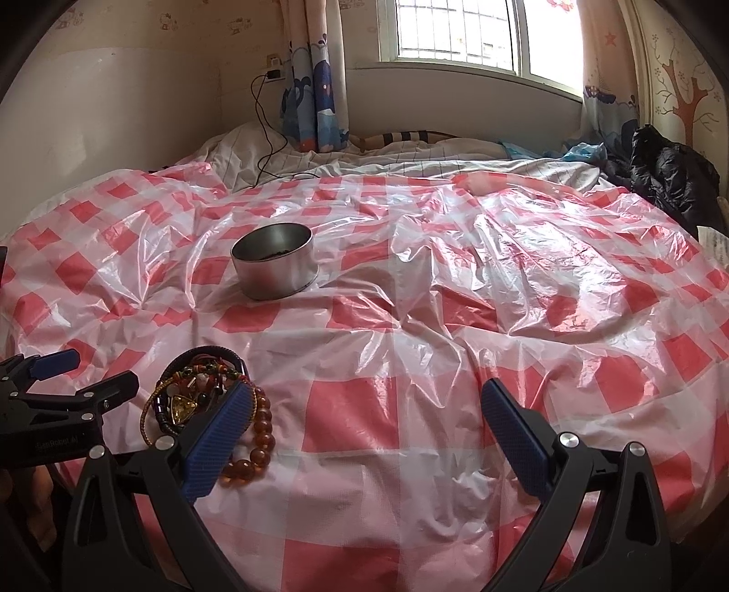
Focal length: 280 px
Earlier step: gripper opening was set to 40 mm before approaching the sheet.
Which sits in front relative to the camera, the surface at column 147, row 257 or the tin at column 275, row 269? The tin at column 275, row 269 is the nearer one.
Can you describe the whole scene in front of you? You are facing a wide surface covered with a shiny red and white checked plastic sheet, with a round metal tin and a pile of beaded jewelry on it. Behind it are rumpled bedding, a window with patterned curtains and some black cables hanging from the wall. A dark puffy item lies at the right, near a tree decoration on the wall.
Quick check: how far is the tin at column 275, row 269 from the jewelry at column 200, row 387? They're about 0.151 meters apart.
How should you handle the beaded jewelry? Grip it gently and lift slowly so the tangled strands don't snag or break.
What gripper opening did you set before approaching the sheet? You set the gripper opening to 40 mm.
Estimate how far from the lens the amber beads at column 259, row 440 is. I'd estimate 0.141 meters.
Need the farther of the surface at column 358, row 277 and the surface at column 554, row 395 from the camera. That would be the surface at column 358, row 277.
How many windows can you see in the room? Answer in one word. One
